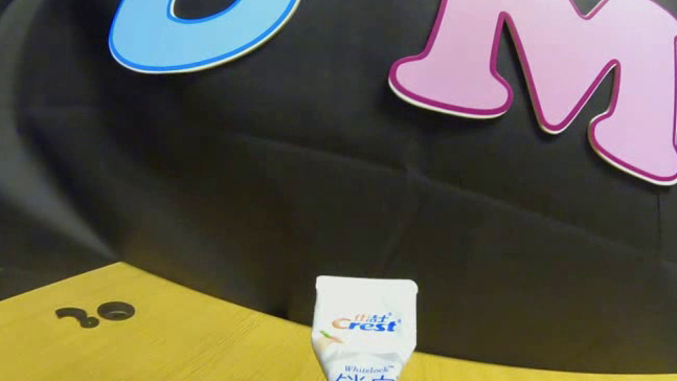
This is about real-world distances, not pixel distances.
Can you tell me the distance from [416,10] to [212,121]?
0.805ft

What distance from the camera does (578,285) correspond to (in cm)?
28.9

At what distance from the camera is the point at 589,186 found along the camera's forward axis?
0.873 feet

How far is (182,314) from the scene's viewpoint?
1.213 ft

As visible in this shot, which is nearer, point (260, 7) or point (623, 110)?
point (623, 110)

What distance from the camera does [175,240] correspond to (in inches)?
16.11

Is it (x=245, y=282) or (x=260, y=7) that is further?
(x=245, y=282)

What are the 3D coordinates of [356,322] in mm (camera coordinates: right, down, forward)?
(7, 64, 133)

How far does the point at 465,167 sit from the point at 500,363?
298mm

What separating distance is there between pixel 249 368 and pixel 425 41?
0.405 metres

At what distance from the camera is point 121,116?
37.2cm

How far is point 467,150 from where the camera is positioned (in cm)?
29.3

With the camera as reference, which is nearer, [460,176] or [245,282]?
[460,176]

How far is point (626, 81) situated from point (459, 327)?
0.373m

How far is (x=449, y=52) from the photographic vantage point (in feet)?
0.914

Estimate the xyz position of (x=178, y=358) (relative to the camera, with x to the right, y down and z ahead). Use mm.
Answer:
(-172, 187, 278)

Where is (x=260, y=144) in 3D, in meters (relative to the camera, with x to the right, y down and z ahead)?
(-0.081, -0.055, 0.341)

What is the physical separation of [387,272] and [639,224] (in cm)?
29.7

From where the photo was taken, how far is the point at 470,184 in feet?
0.982

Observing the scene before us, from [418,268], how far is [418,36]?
267 mm

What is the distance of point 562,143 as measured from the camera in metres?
0.267
